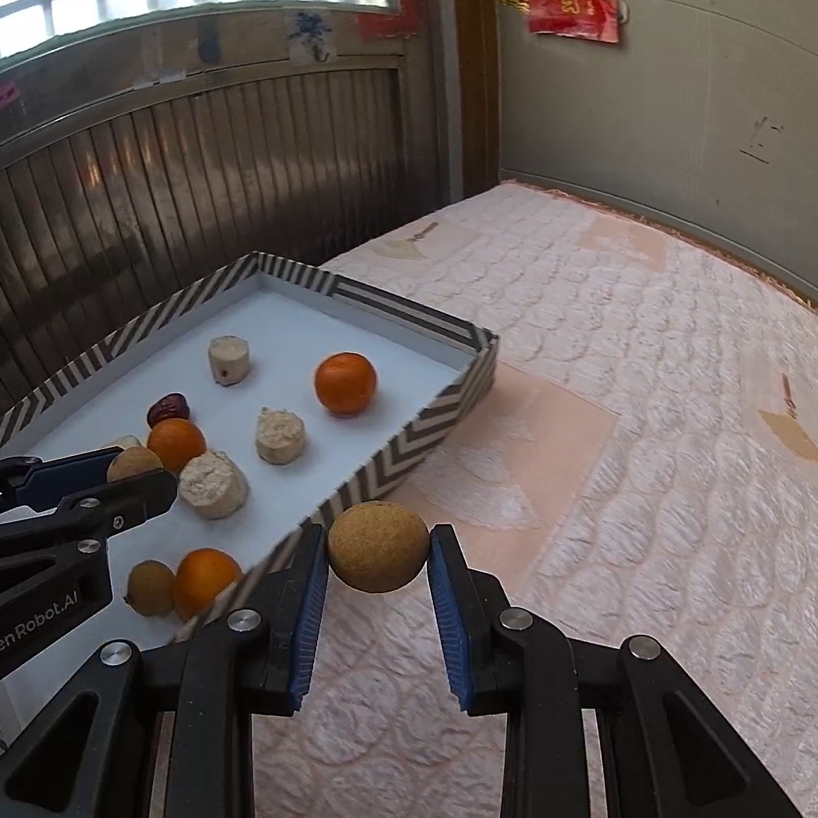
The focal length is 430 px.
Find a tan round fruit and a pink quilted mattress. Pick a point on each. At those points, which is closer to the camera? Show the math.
Tan round fruit: at (375, 543), depth: about 11.0 cm
Pink quilted mattress: at (670, 464), depth: about 19.5 cm
Comparison: 11.0 < 19.5
Closer: tan round fruit
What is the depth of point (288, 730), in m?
0.13
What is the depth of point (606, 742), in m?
0.05
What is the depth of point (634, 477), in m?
0.19
